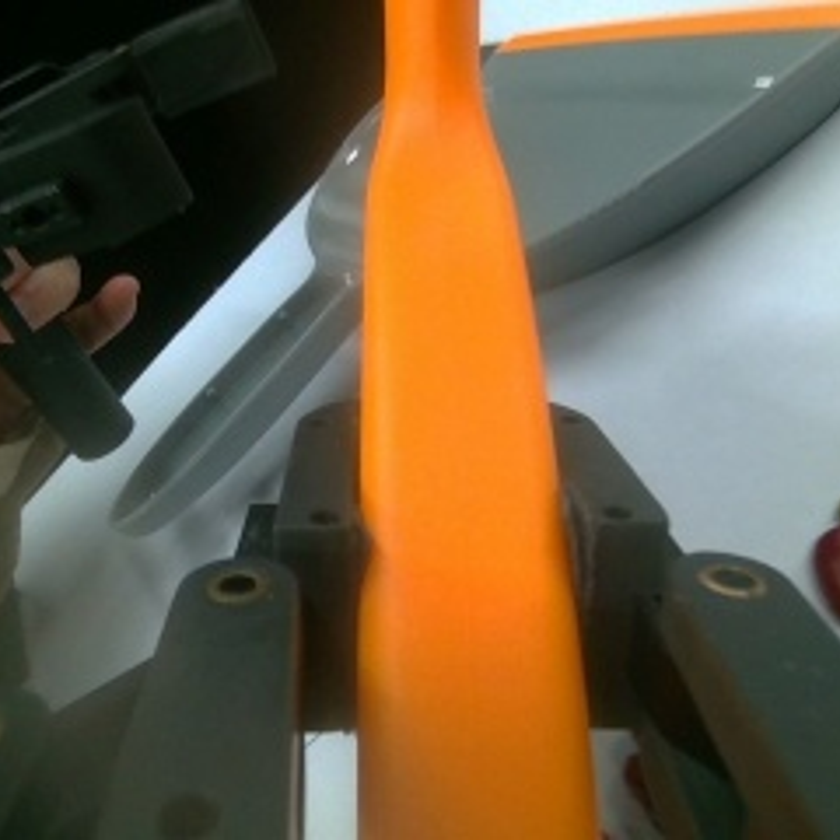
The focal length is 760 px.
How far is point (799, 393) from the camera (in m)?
0.16
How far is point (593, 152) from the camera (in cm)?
24.7
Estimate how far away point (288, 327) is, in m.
0.23
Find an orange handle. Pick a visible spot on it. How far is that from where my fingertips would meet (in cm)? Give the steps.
Where the fingertips would meet: at (429, 476), depth ≈ 11.2 cm
Orange handle: at (477, 761), depth ≈ 6.9 cm
Forward = object depth - fingertip depth = 6.9 - 11.2 = -4.3 cm
Right of the fingertips ≈ 0.1 cm
Down from the fingertips ≈ 2.3 cm
Total distance = sqrt(forward^2 + right^2 + down^2) = sqrt((-4.3)^2 + 0.1^2 + 2.3^2) = 4.9 cm
